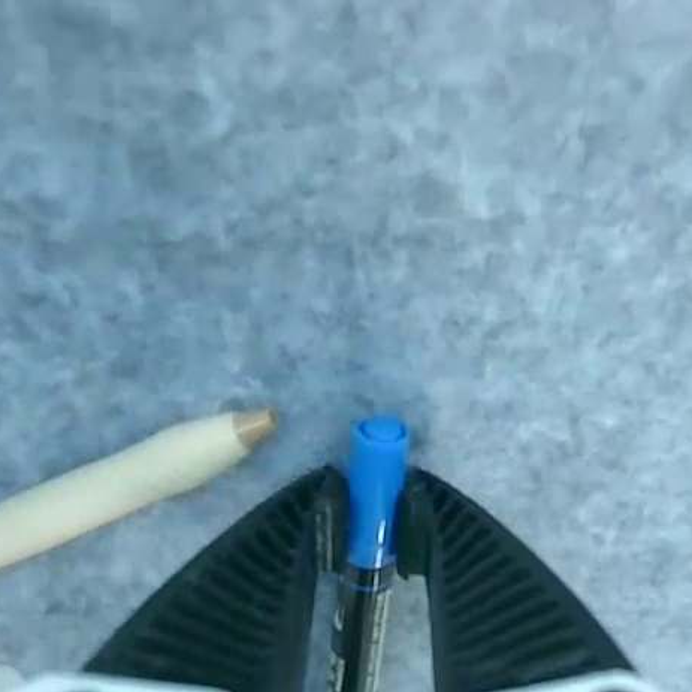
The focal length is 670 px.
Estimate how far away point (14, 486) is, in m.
0.122
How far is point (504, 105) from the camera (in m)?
0.090
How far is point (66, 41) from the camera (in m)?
0.086
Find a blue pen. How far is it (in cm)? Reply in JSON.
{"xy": [378, 465], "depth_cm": 10.9}
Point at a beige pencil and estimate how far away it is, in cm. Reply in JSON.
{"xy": [100, 495], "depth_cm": 11.3}
